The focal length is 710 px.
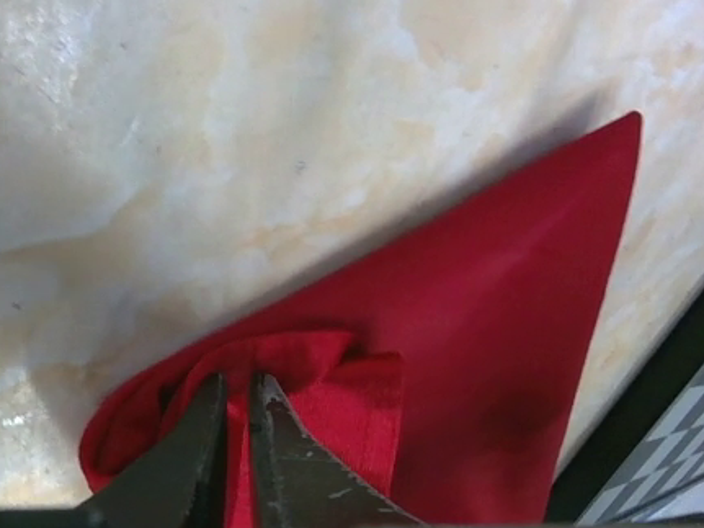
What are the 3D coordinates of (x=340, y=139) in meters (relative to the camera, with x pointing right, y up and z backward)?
(-0.003, 0.024, -0.138)

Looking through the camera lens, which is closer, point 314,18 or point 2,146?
point 2,146

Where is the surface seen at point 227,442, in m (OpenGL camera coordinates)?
(-0.019, -0.026, -0.102)

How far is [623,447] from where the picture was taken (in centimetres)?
38.2

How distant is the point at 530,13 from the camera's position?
6.16 inches

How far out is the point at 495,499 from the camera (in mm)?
286

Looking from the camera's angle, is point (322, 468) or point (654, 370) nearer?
point (322, 468)

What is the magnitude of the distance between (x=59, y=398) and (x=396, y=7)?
3.69 inches

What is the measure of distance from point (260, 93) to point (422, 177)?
5.5 centimetres

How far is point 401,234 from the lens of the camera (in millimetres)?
170

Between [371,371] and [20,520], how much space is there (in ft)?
0.460

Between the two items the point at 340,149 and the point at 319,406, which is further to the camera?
the point at 319,406

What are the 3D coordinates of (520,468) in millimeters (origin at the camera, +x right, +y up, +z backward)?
(64, -79, -282)

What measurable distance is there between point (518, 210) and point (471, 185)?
0.015m

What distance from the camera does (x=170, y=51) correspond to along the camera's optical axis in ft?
0.338

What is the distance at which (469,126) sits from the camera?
0.165 m

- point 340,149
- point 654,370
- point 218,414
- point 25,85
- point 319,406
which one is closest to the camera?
point 25,85

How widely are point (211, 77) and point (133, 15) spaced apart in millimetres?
17

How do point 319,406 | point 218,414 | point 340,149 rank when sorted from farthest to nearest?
point 319,406
point 340,149
point 218,414

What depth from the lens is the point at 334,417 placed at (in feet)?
0.554

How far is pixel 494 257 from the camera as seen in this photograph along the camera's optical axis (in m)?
0.186

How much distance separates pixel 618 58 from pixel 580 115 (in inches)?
0.61

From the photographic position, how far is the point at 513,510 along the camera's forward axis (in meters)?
0.296
